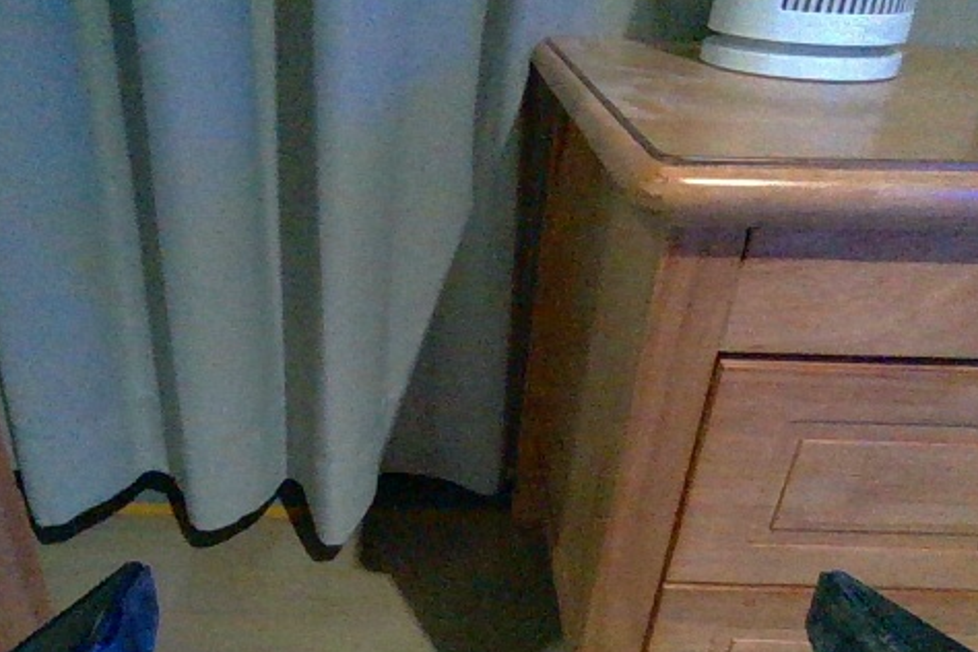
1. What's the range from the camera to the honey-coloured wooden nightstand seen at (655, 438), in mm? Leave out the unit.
414
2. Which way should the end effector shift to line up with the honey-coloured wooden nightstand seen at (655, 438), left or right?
right
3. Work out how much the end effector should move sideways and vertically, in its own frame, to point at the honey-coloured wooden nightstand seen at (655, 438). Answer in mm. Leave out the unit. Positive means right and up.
(117, -143)
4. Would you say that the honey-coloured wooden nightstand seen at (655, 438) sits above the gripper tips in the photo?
yes
